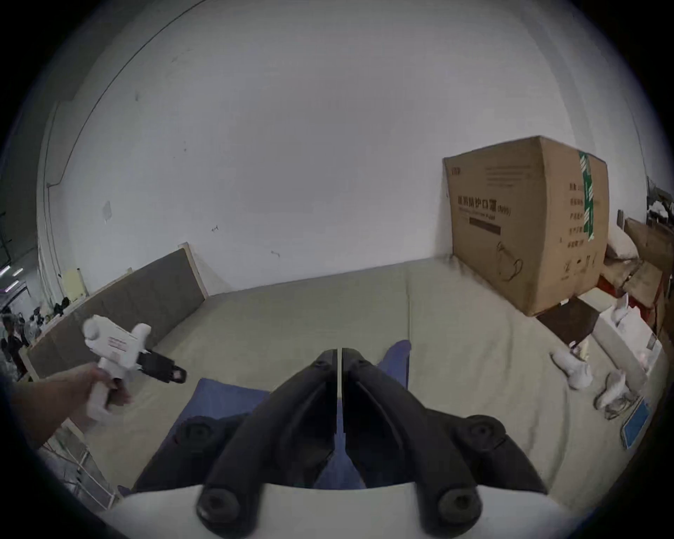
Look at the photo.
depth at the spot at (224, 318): 80.2 centimeters
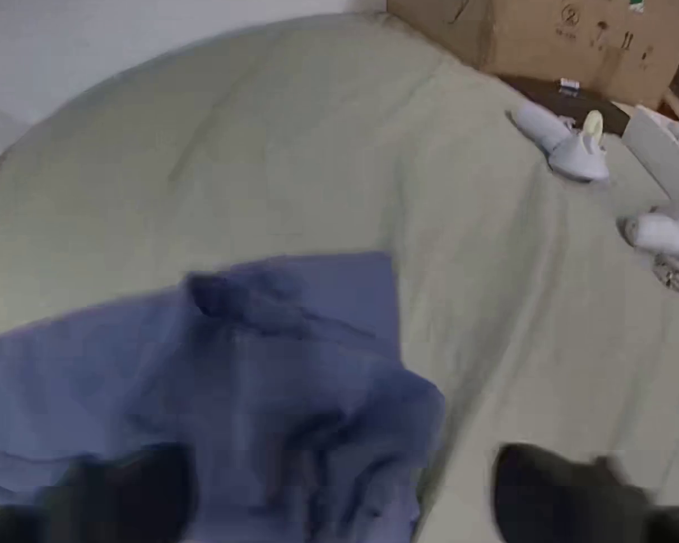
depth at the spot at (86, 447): 16.7 centimeters
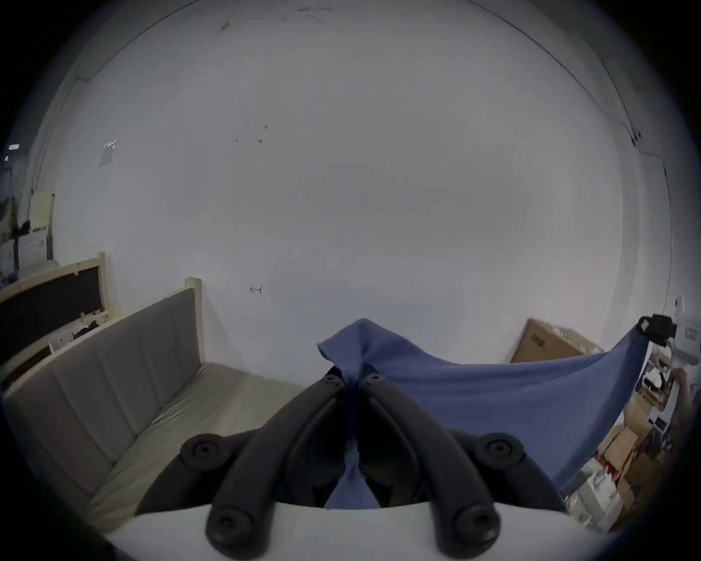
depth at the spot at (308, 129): 59.4 centimeters
